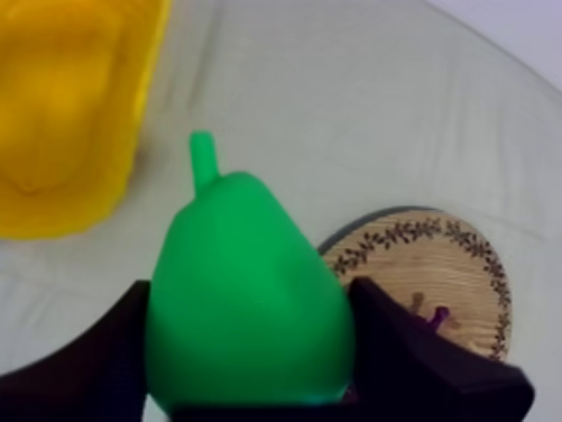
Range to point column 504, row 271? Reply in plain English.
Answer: Seen from the camera, point column 504, row 271 lies at a depth of 47.1 cm.
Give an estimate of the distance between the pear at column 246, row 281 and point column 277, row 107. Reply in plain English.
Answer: Taking depth into account, the pear at column 246, row 281 and point column 277, row 107 are 33.3 cm apart.
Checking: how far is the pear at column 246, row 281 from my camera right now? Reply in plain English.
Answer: The distance from the camera to the pear at column 246, row 281 is 11.5 cm.
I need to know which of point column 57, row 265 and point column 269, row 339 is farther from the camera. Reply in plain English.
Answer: Between point column 57, row 265 and point column 269, row 339, the one lying at greater depth is point column 57, row 265.
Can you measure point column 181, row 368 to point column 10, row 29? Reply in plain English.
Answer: The Euclidean distance from point column 181, row 368 to point column 10, row 29 measures 36.0 cm.
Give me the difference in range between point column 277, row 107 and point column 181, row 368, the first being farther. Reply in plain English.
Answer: The difference in camera distance, point column 277, row 107 minus point column 181, row 368, is 31.5 cm.
